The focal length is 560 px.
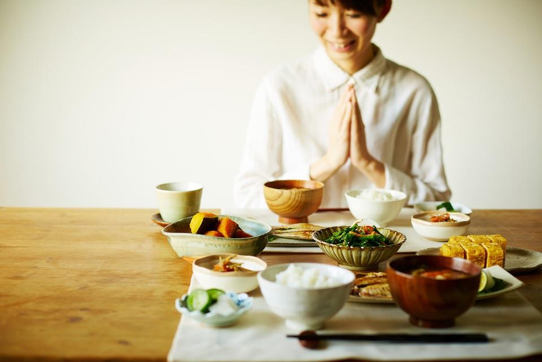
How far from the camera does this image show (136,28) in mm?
3695

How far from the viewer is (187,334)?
981 mm

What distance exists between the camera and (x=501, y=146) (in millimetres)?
3896

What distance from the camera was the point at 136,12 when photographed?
3.68 m

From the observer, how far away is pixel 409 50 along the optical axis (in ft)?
12.3

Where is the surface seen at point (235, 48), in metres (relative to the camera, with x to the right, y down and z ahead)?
(-0.23, -0.88, 3.71)

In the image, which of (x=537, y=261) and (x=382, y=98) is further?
(x=382, y=98)

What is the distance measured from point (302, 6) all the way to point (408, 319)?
2.97 metres

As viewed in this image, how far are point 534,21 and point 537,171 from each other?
1031mm

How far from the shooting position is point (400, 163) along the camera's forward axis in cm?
255

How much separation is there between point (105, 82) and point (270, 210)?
2.32 m

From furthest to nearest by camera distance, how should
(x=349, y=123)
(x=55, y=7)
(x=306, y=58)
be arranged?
(x=55, y=7) > (x=306, y=58) > (x=349, y=123)

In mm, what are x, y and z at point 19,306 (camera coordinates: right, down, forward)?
(-509, 253, 1132)

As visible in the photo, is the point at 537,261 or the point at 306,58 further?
the point at 306,58

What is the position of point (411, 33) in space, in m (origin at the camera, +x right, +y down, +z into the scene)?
(0.94, -0.98, 3.73)

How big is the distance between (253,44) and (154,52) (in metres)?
0.66

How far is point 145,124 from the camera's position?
382 cm

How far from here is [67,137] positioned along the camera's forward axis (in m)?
3.85

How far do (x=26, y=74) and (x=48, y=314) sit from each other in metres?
3.06

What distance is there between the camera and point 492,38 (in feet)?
12.4

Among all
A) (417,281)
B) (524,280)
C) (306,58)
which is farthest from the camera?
(306,58)

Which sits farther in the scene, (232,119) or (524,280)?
(232,119)

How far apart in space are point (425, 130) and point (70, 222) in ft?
4.99
